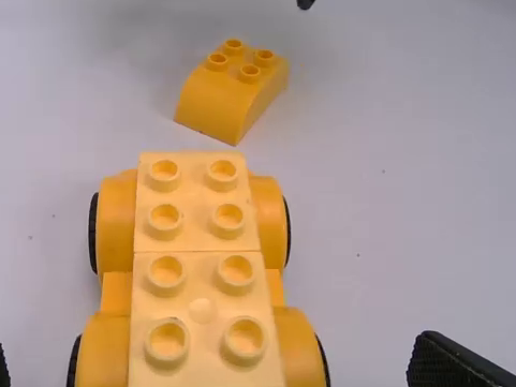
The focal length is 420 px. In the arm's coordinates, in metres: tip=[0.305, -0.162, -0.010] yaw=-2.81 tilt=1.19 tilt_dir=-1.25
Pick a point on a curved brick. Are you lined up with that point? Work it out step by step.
Curved brick: at (232, 92)
Going straight down, the gripper lands at: (208, 359)
Offset right in the picture: about 0.012 m
Offset up in the picture: about 0.120 m
Picture right, in the arm's axes = (cos(yaw), sin(yaw)) = (cos(-2.81), sin(-2.81)) = (-0.946, -0.326)
Picture up, in the arm's axes = (-sin(yaw), cos(yaw)) = (0.326, -0.946)
Move = offset right * picture right + offset up * picture up = 0.012 * (-0.946, -0.326) + 0.120 * (0.326, -0.946) = (0.028, -0.117) m
Target = tip + move = (0.305, -0.162) + (0.028, -0.117) = (0.333, -0.279) m
Distance to move = sqrt(0.028^2 + (-0.117)^2) = 0.120 m
Lined up (within 0.02 m)? 0.120 >= 0.02, so no
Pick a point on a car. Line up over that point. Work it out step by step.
Car: at (195, 306)
Going straight down, the gripper lands at: (208, 359)
Offset right in the picture: about -0.002 m
Offset up in the picture: about 0.008 m
Picture right, in the arm's axes = (cos(yaw), sin(yaw)) = (cos(-2.81), sin(-2.81)) = (-0.946, -0.326)
Picture up, in the arm's axes = (-sin(yaw), cos(yaw)) = (0.326, -0.946)
Move = offset right * picture right + offset up * picture up = -0.002 * (-0.946, -0.326) + 0.008 * (0.326, -0.946) = (0.005, -0.007) m
Target = tip + move = (0.305, -0.162) + (0.005, -0.007) = (0.310, -0.169) m
Distance to move = sqrt(0.005^2 + (-0.007)^2) = 0.009 m
Lined up before the move (within 0.02 m)? 0.009 < 0.02, so yes
